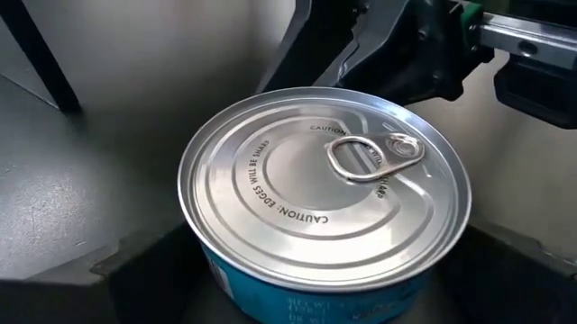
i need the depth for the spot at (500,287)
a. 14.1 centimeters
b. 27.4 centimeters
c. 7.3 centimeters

c. 7.3 centimeters

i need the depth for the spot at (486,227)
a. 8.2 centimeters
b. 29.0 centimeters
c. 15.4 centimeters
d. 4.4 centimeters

a. 8.2 centimeters

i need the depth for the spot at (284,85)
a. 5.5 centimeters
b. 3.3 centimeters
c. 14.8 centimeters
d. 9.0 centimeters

c. 14.8 centimeters

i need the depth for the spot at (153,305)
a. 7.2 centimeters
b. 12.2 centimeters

a. 7.2 centimeters

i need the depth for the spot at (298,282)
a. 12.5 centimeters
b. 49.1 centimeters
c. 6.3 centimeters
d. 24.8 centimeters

c. 6.3 centimeters

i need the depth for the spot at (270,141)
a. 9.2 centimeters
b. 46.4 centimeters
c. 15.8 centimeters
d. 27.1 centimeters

a. 9.2 centimeters

